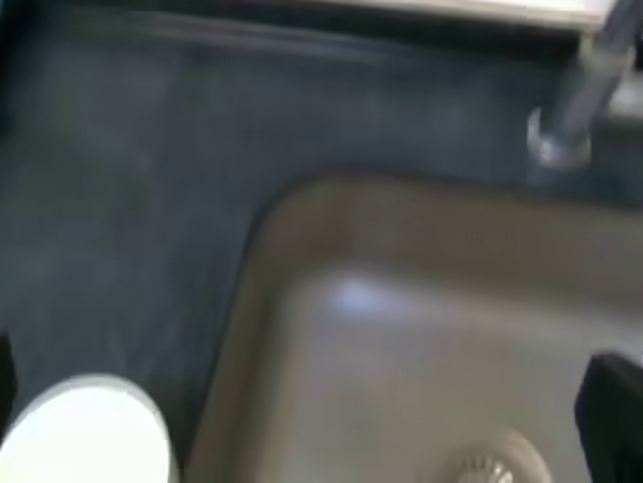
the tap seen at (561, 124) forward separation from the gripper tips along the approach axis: 34 cm.
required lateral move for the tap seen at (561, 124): Right.
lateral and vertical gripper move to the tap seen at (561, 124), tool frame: Right by 20 cm, down by 11 cm.
